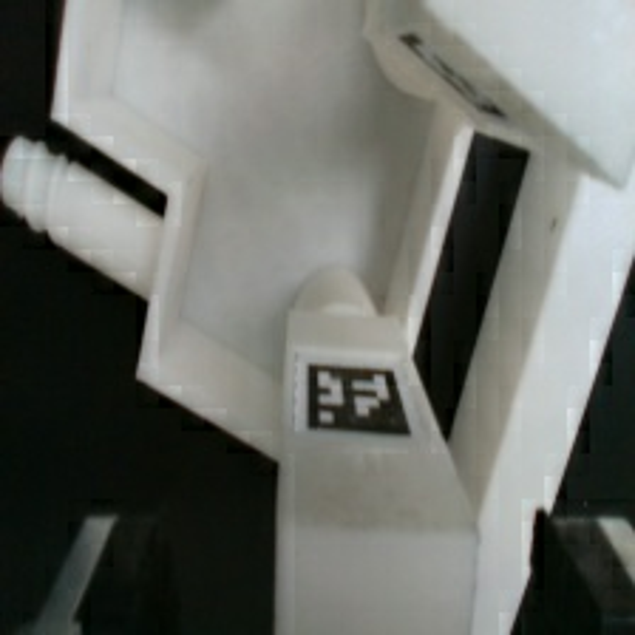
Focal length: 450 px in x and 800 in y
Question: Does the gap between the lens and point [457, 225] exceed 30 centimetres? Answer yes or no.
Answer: no

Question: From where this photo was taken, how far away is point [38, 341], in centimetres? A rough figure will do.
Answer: 15 centimetres

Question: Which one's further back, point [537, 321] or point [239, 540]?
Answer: point [239, 540]

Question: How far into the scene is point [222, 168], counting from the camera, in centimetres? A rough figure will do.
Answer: 14 centimetres

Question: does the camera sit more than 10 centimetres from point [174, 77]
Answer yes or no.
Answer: yes

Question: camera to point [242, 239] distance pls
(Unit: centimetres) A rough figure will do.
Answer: 15 centimetres

